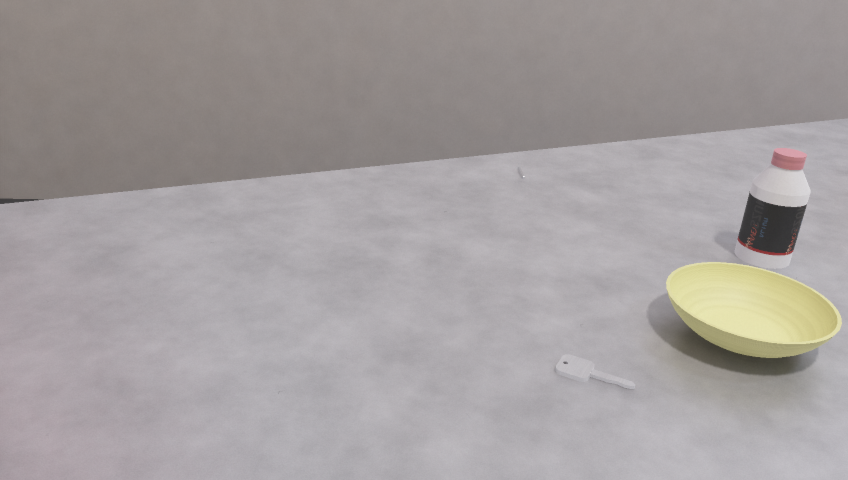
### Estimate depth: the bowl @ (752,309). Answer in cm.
66.0cm

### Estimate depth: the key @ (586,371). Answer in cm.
56.2cm

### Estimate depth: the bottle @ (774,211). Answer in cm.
72.9cm

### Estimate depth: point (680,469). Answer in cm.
47.5cm

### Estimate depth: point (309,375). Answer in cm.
54.5cm

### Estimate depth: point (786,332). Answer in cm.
62.9cm

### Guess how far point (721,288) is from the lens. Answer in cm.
67.3cm

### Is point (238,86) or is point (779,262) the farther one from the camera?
point (238,86)

